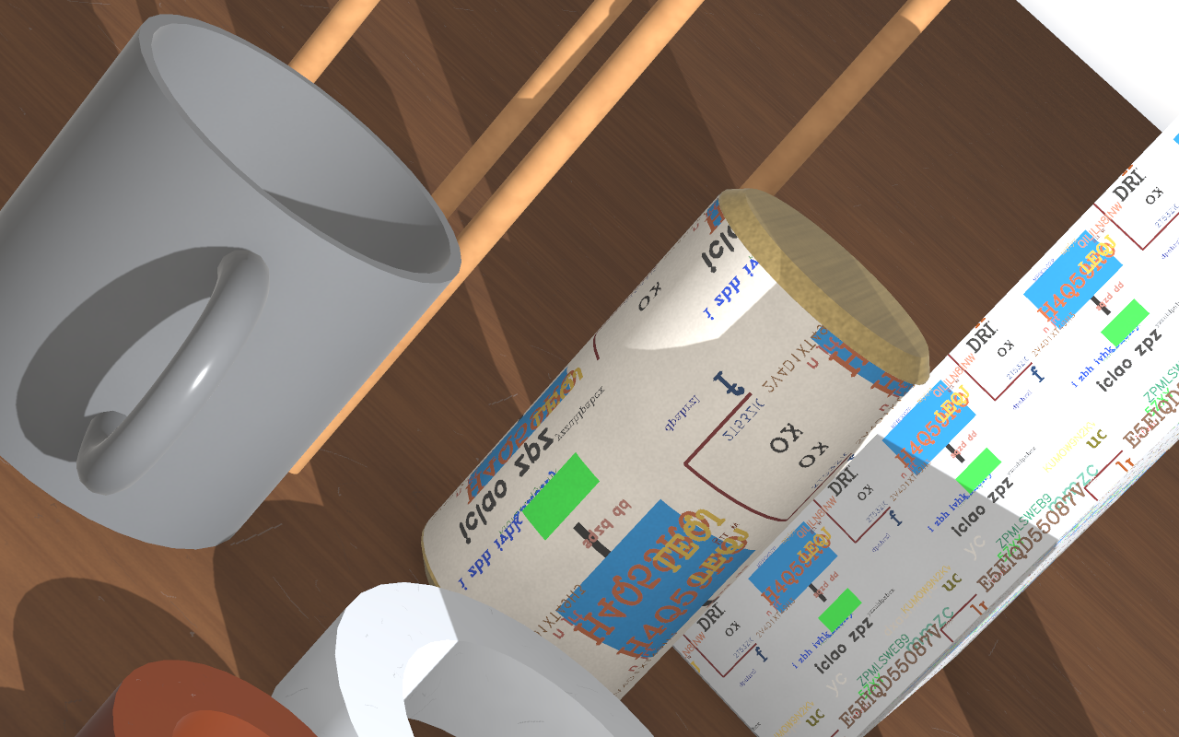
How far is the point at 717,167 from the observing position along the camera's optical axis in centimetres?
114.6

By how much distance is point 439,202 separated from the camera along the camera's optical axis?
607 millimetres

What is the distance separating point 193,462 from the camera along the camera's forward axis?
0.44m

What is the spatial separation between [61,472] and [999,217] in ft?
4.65

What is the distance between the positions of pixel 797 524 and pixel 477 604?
0.445 ft

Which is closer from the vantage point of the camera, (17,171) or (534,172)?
(534,172)

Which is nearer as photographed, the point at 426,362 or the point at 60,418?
the point at 60,418

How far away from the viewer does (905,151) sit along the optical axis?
5.547 ft

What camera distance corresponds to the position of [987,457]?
0.56 m

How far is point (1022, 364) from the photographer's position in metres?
0.56

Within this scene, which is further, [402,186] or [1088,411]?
[1088,411]

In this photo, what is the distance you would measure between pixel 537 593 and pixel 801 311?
9.3 cm

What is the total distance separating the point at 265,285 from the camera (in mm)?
406

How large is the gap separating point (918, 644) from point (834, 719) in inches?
1.26

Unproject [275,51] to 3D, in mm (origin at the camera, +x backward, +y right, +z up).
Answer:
(-768, -113, 114)

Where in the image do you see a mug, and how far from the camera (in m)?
(156, 261), 0.419 m

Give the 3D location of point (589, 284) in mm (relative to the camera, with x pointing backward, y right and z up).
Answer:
(-814, 0, 32)

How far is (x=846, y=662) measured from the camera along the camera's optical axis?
1.905 ft
